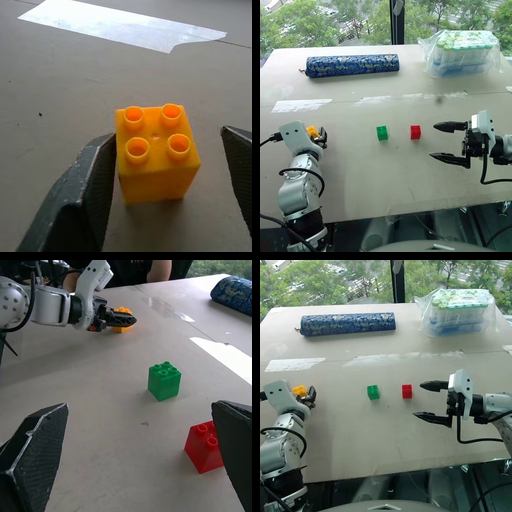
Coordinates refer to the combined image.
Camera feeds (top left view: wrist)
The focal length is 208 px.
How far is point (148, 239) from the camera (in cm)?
9.4
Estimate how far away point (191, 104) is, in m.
0.147
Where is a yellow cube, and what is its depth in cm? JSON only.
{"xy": [156, 152], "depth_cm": 8.4}
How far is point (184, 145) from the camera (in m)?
0.087
